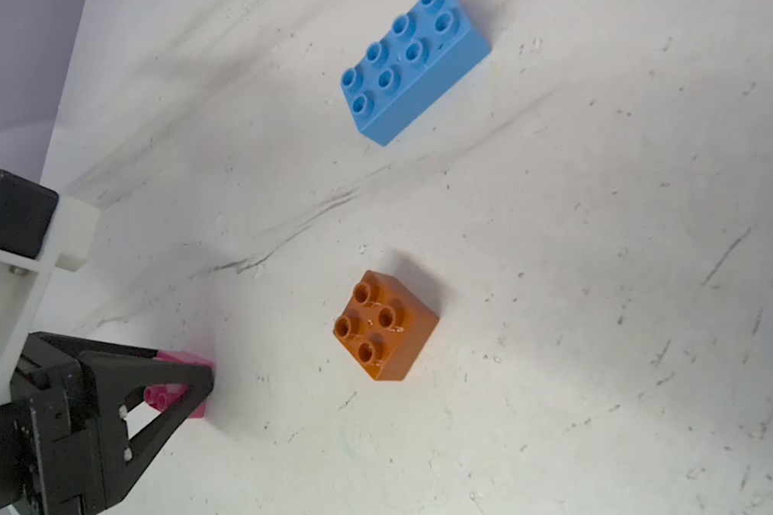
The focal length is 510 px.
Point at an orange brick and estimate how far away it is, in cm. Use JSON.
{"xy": [385, 324], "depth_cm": 20.8}
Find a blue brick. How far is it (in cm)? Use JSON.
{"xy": [410, 67], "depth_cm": 22.3}
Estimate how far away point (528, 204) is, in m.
0.199
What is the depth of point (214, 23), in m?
0.372
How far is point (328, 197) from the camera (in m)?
0.270
